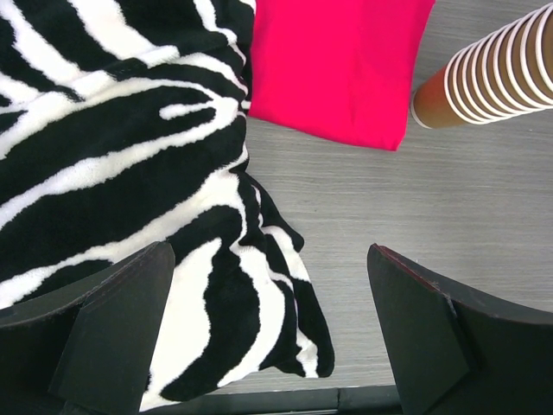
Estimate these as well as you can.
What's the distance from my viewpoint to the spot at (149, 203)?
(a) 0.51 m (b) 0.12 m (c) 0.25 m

(c)

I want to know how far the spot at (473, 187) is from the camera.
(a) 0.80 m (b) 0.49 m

(b)

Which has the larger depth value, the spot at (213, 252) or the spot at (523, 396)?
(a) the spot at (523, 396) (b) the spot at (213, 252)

(b)

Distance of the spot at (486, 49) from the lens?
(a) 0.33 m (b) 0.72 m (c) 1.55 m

(a)

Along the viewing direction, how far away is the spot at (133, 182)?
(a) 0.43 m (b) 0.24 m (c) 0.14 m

(b)

